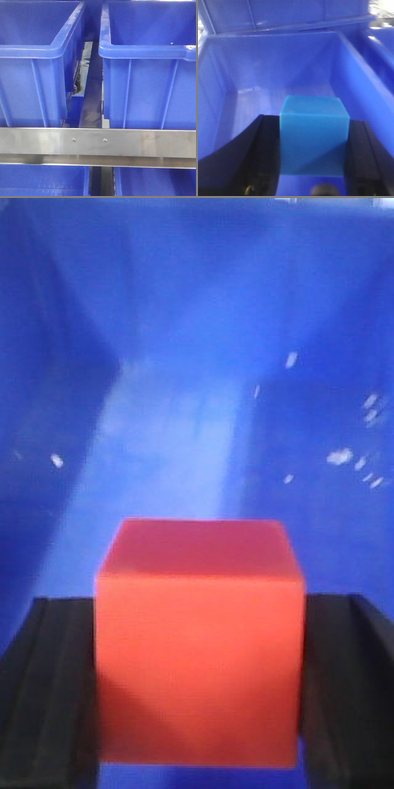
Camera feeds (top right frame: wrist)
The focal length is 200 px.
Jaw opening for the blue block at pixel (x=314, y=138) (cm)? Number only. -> 3.3
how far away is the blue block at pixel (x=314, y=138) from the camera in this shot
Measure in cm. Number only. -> 9.8
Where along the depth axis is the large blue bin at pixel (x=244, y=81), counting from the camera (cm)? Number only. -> 56.0
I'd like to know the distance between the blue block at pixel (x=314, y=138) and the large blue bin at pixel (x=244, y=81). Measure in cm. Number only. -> 49.8
